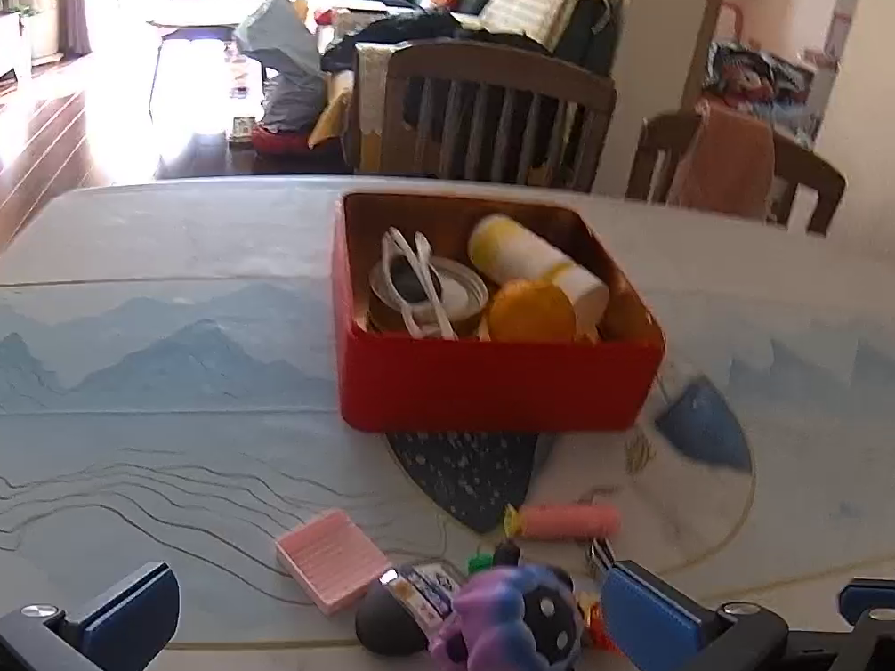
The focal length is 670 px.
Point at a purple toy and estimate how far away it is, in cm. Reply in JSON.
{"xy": [514, 625], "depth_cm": 23.1}
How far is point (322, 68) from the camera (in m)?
2.159
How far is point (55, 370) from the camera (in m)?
0.372
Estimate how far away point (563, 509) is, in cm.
31.5
